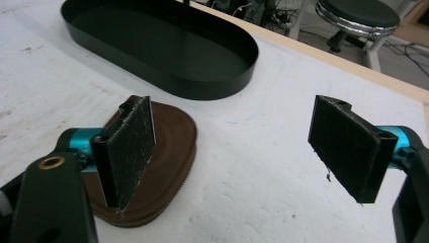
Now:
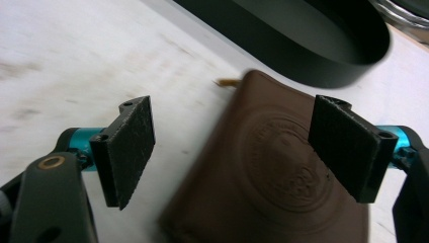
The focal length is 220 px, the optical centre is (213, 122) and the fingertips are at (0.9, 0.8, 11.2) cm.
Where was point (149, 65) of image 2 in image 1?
[79, 102]
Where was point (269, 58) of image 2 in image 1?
[166, 87]
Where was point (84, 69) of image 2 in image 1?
[37, 110]
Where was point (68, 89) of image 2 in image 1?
[26, 122]
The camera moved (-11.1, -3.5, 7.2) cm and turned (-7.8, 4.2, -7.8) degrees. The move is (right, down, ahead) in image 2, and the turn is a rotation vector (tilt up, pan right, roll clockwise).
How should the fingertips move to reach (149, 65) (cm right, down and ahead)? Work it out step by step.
Match in image 1: (79, 102)
Lens distortion: small
Corrected for the turn = (79, 102) rotated by (7.8, -4.2, 7.8) degrees = (58, 49)
Parallax in x = 58 - 149 = -91 px
Pixels from centre = 58 - 213 = -155 px
Depth = (focal length · move right - pixels from centre · move ahead) / parallax = (220 · (-11.1) - (-155) · 7.2) / (-91) = (-2442 - (-1116)) / (-91) = -1326 / (-91) = 14.6 cm
Right of the camera = (x - centre x) · depth / focal length = (149 - 213) · 14.6 / 220 = -4.2 cm
Down from the camera = (y - centre y) · depth / focal length = (65 - 122) · 14.6 / 220 = -3.8 cm
Offset = (right, down, depth) - fingertips = (-4.2, -3.8, 14.6) - (0.9, 0.8, 11.2) = (-5.1, -4.6, 3.4) cm
Would closing now pinch that exact spot? no
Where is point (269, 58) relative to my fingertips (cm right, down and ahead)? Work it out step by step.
Match in image 1: (166, 87)
Lens distortion: small
Corrected for the turn = (166, 87) rotated by (7.8, -4.2, 7.8) degrees = (155, 47)
Parallax in x = 155 - 269 = -114 px
Pixels from centre = 155 - 213 = -58 px
Depth = (focal length · move right - pixels from centre · move ahead) / parallax = (220 · (-11.1) - (-58) · 7.2) / (-114) = (-2442 - (-417.6)) / (-114) = -2024.4 / (-114) = 17.8 cm
Right of the camera = (x - centre x) · depth / focal length = (269 - 213) · 17.8 / 220 = 4.5 cm
Down from the camera = (y - centre y) · depth / focal length = (58 - 122) · 17.8 / 220 = -5.2 cm
Offset = (right, down, depth) - fingertips = (4.5, -5.2, 17.8) - (0.9, 0.8, 11.2) = (3.6, -6.0, 6.6) cm
Would closing now pinch that exact spot? no
